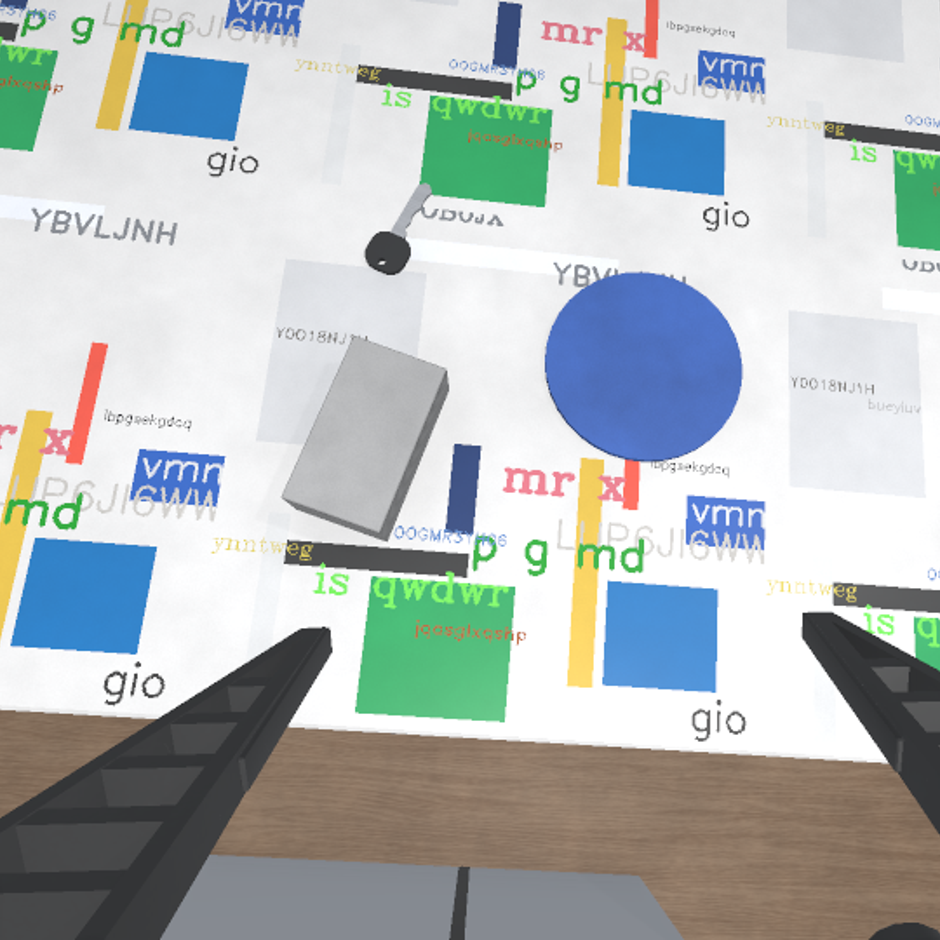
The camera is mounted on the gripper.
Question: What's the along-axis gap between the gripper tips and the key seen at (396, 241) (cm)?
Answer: About 30.6 cm.

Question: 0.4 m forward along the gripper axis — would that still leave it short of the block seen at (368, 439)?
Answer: no

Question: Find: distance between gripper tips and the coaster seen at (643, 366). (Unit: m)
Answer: roughly 0.289 m

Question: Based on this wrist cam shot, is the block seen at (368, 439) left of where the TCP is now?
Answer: yes

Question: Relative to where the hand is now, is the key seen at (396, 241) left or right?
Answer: Left, as far as I can tell.

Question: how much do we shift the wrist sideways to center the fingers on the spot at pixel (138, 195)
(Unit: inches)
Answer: Estimate: 8.4 in to the left.

